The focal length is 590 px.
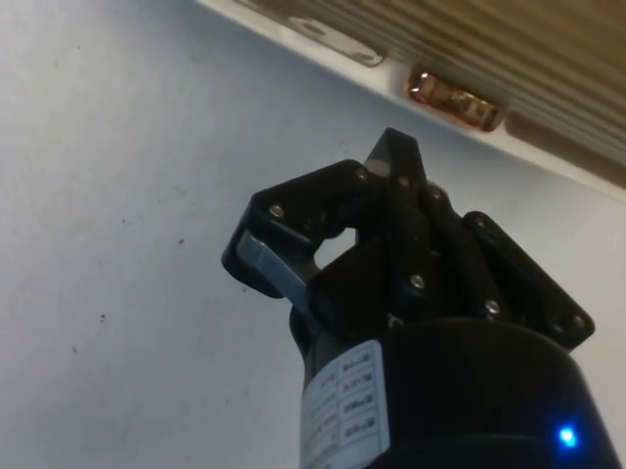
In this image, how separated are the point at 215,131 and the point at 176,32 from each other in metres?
0.06

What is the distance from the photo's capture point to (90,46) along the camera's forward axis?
13.80 inches

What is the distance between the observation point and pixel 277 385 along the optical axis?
46.0 cm

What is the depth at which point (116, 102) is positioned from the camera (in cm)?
36.4

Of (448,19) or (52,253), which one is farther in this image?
(52,253)

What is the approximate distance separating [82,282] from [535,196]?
1.049ft

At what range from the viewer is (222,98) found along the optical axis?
0.37 metres

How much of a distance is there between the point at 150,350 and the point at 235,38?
0.741ft

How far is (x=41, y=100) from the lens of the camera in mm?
359

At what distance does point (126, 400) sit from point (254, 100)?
24.3 centimetres

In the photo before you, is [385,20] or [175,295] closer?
[385,20]

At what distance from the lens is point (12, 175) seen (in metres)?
0.37

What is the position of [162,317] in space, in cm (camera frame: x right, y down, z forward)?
(-10.8, 5.1, 42.5)

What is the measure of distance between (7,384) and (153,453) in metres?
0.12

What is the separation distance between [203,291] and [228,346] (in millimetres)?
49

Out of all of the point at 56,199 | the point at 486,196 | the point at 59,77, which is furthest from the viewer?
the point at 486,196

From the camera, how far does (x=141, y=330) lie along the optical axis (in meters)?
0.43

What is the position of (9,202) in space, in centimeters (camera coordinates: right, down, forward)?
(-19.3, -2.7, 38.0)

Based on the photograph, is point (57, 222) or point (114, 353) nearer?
point (57, 222)

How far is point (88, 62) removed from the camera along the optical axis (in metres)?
0.35

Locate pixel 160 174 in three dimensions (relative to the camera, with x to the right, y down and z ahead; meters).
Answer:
(-0.099, -0.046, 0.384)

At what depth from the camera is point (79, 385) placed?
0.44 meters

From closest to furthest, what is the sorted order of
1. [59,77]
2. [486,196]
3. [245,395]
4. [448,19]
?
[448,19] → [59,77] → [486,196] → [245,395]
